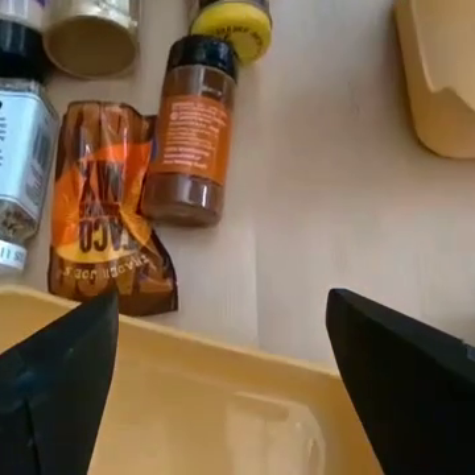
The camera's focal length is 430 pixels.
Prompt: To grab the orange-brown packet at pixel (106, 210) from the side while staying clear of the brown jar at pixel (191, 129), approach from its right or left side, camera's view?
Response: Left.

Prompt: With x increasing toward the image's left edge, which of the brown jar at pixel (191, 129) or the orange-brown packet at pixel (106, 210) has the larger x?
Response: The orange-brown packet.

